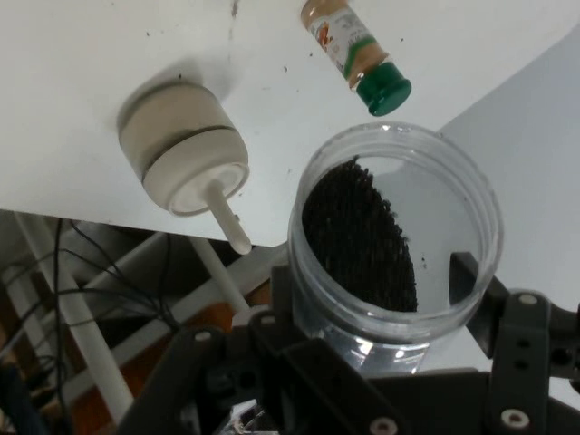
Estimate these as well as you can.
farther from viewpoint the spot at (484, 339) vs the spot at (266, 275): The spot at (266, 275).
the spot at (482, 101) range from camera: 96.7 cm.
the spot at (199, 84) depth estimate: 42.9 cm.
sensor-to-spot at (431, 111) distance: 79.4 cm.
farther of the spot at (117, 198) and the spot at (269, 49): The spot at (117, 198).
